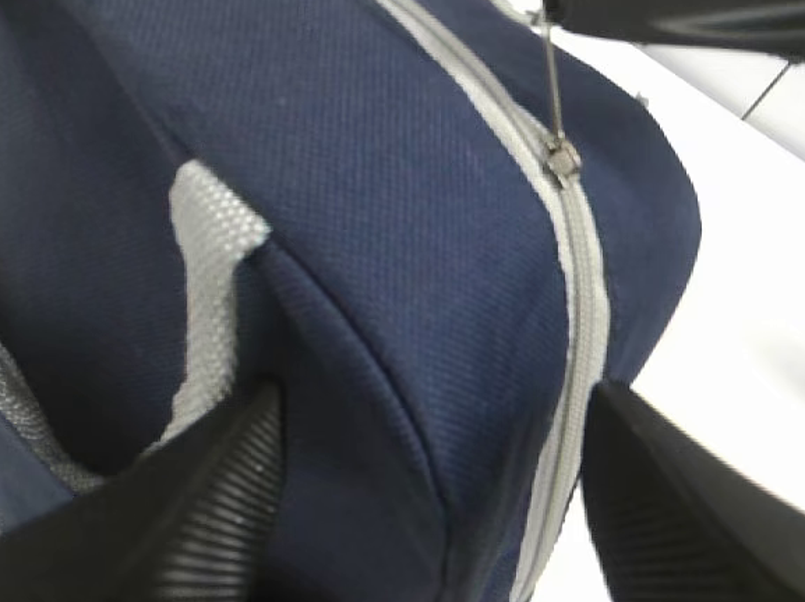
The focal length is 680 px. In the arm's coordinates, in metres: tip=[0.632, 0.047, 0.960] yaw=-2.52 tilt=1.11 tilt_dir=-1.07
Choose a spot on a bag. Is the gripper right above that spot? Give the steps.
Bag: at (244, 230)
Where the gripper would land: (443, 453)
Error right in the image ≈ -0.038 m
Error up in the image ≈ 0.015 m
Image right, in the arm's axes = (cos(yaw), sin(yaw)) = (cos(-2.52), sin(-2.52)) = (-0.813, -0.582)
Image up, in the arm's axes = (-sin(yaw), cos(yaw)) = (0.582, -0.813)
Move = error right × image right + error up × image up = -0.038 × (-0.813, -0.582) + 0.015 × (0.582, -0.813) = (0.040, 0.010) m
Target = tip + move = (0.632, 0.047) + (0.040, 0.010) = (0.672, 0.057) m
Distance to move = √(0.040² + 0.010²) = 0.041 m
Lined up (within 0.02 m)? 0.041 ≥ 0.02, so no
